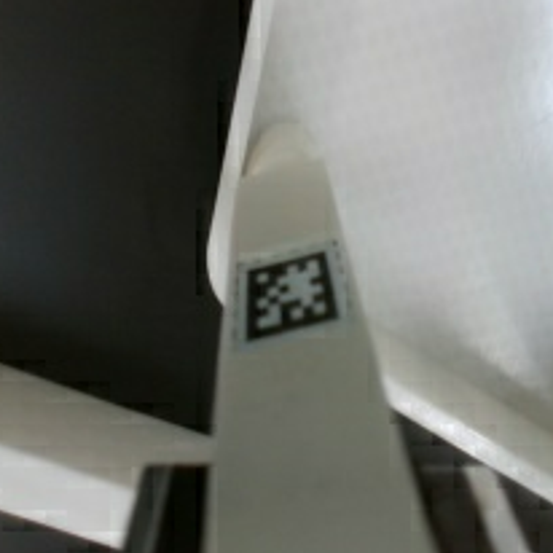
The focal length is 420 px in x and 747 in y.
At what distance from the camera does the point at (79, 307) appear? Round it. Looks like 8in.
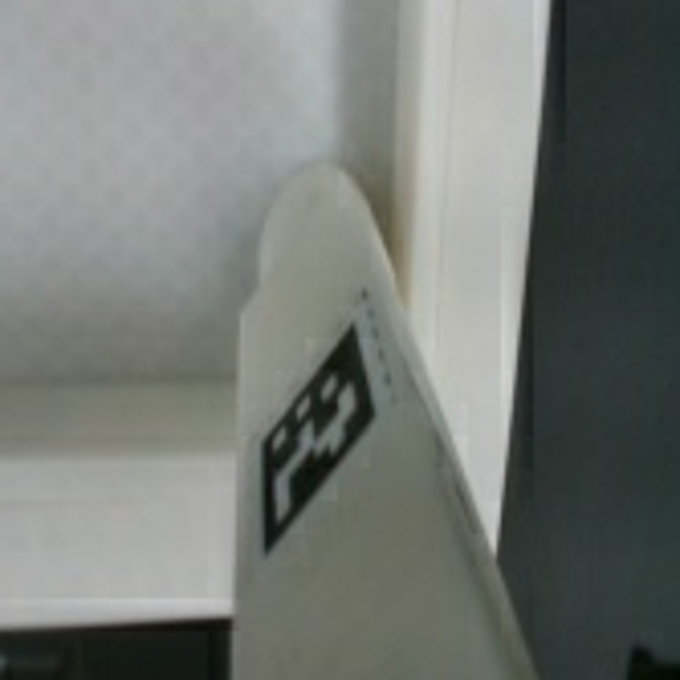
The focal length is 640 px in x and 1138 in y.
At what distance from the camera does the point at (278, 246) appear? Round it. Looks like 6in.
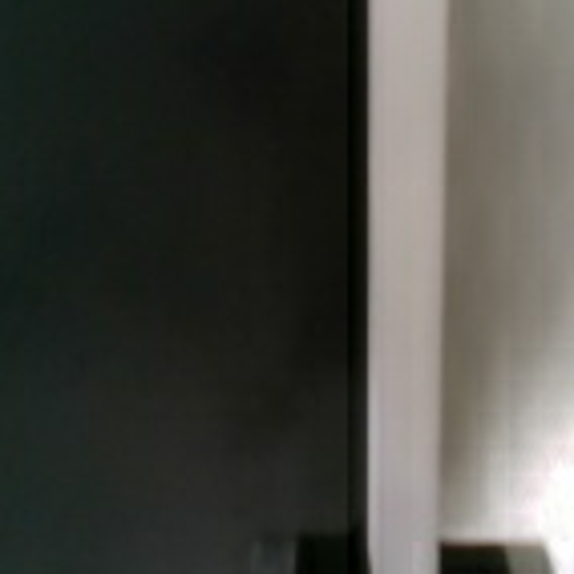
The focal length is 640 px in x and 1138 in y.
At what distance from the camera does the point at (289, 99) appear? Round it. Looks like 4in.
